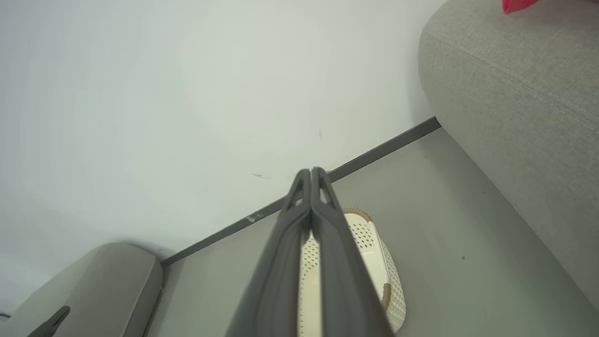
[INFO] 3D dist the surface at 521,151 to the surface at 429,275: 318 millimetres
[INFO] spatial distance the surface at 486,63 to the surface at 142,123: 759 millimetres
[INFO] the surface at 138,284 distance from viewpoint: 943 millimetres
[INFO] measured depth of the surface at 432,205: 534 millimetres
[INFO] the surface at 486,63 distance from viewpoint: 257 millimetres
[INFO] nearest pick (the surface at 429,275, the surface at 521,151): the surface at 521,151
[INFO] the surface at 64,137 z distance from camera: 662 millimetres
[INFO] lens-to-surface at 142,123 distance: 637 millimetres
